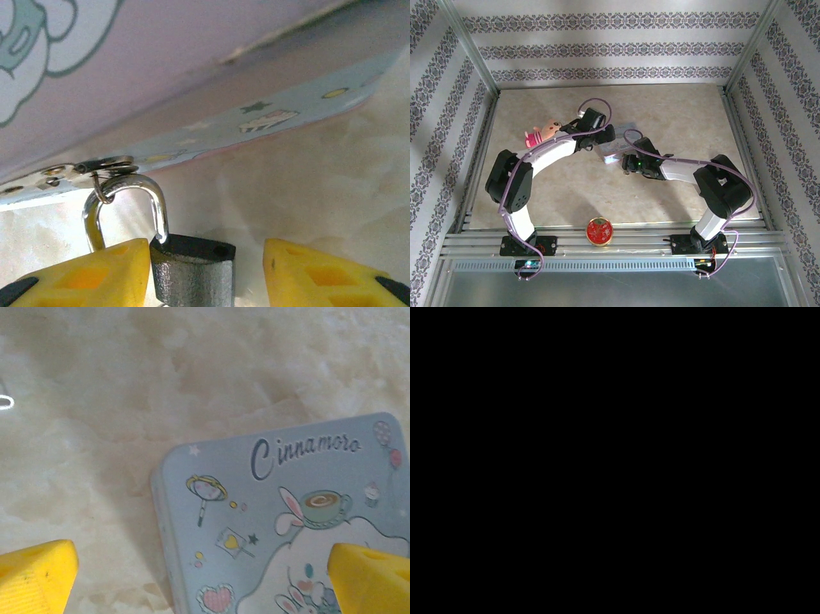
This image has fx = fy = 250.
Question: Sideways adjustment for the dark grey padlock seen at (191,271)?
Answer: left: 0.005 m

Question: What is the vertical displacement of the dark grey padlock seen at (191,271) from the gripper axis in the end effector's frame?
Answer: down: 0.004 m

